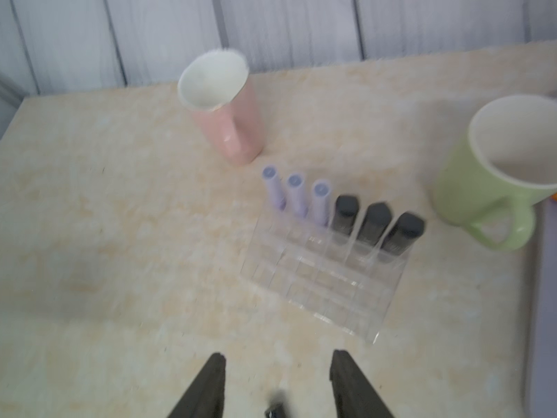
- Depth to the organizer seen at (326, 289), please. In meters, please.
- ~0.261 m
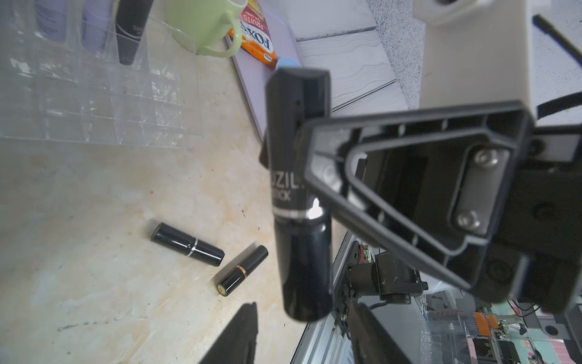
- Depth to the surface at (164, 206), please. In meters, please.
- ~0.226 m
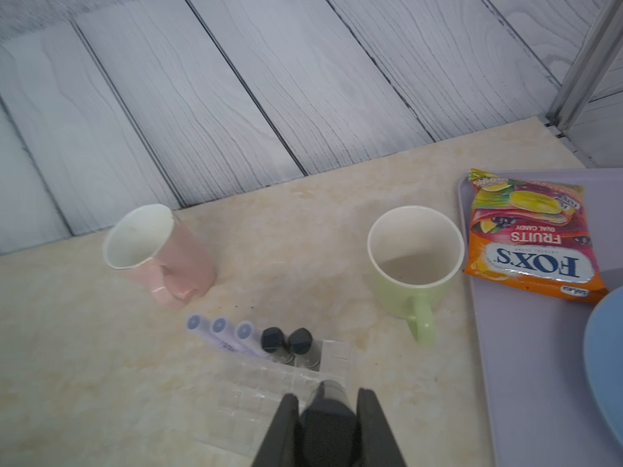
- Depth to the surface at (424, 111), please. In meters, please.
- ~0.422 m
